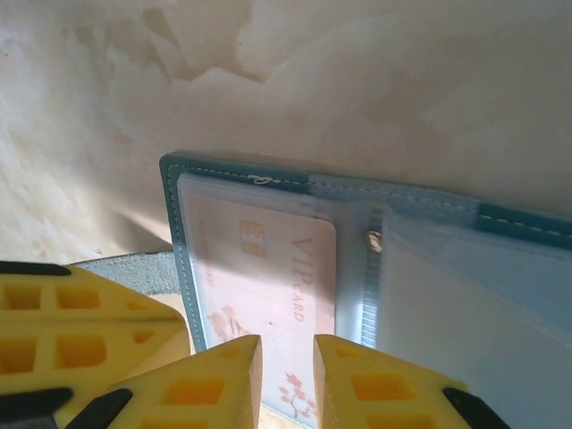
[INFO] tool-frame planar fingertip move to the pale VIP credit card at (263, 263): Left by 0.008 m and up by 0.009 m
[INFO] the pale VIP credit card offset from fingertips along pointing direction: 0.028 m
